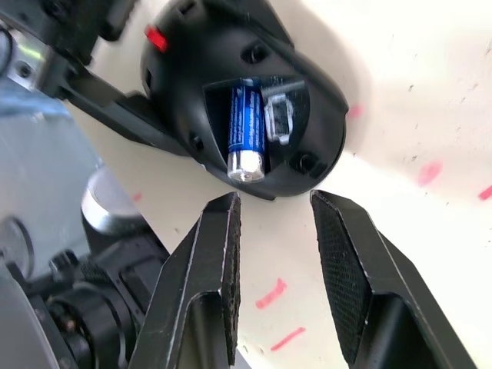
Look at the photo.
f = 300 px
1. gripper aperture needed for the battery at column 247, row 124?
The width across the battery at column 247, row 124 works out to 1.3 cm.
2. Find the depth of the battery at column 247, row 124.
The range from the camera to the battery at column 247, row 124 is 11.3 cm.
3. Along whichever side is longest, how long is the battery at column 247, row 124?
A ruler laid along the battery at column 247, row 124 would read about 3.9 cm.
